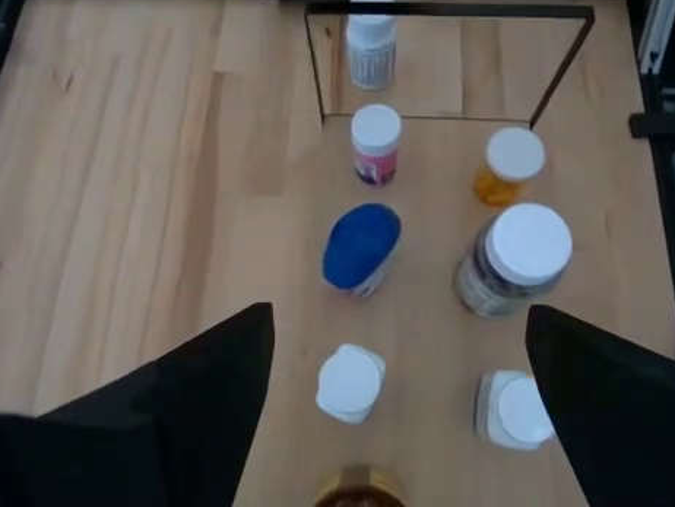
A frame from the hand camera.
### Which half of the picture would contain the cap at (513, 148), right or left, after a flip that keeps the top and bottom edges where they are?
Left

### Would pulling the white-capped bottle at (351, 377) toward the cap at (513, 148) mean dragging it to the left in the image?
No

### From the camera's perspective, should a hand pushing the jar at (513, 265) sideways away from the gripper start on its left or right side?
Left

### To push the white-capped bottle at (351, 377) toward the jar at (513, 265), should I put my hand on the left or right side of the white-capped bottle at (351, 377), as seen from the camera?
Left

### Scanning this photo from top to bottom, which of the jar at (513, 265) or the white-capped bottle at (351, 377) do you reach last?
The white-capped bottle

